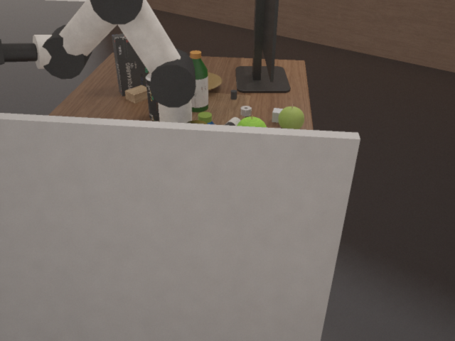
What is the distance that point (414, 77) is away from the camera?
3.392 m

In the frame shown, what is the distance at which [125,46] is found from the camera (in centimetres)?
125.5

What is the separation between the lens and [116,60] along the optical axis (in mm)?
1274

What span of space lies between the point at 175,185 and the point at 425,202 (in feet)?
5.577

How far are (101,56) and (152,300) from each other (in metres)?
3.301

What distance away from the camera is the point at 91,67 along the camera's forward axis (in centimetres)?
354.2

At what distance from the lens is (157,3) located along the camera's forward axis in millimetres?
5146

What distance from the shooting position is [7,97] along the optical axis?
3.023 meters

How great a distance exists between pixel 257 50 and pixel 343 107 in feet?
5.597

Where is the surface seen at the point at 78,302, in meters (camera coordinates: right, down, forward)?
(-0.301, 0.266, 0.880)

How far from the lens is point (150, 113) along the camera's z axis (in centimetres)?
117.9

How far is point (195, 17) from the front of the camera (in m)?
4.880

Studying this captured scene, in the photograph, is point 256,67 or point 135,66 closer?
point 135,66

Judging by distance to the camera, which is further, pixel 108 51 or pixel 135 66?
pixel 108 51

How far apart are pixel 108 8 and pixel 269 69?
0.483m

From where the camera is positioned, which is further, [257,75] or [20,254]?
[257,75]

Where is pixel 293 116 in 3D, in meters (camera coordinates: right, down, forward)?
(0.168, -0.136, 1.104)
